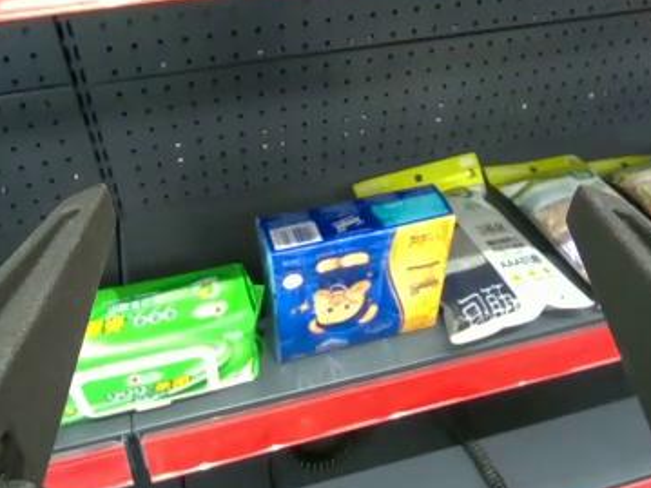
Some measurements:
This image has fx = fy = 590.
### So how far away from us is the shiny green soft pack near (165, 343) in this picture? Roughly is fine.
approx. 46 cm

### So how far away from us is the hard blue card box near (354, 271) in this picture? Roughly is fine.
approx. 49 cm

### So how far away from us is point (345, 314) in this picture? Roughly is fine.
approx. 53 cm

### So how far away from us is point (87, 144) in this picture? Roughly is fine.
approx. 58 cm

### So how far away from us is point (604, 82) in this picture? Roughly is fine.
approx. 72 cm

